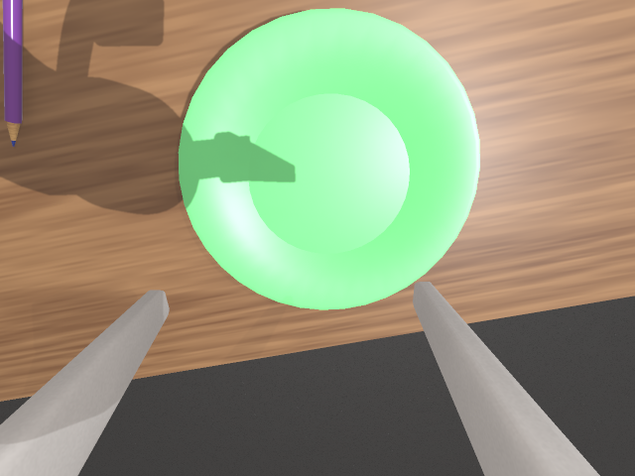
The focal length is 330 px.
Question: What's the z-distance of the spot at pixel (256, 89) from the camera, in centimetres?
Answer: 20.0 centimetres.

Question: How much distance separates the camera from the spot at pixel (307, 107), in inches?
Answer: 8.3 inches.

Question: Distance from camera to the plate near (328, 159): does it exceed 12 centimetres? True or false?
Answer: True.

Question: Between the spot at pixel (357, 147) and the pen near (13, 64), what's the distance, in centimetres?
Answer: 21.4 centimetres.

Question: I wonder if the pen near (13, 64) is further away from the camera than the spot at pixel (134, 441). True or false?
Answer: False.

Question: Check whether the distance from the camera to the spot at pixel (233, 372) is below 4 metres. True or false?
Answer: True.

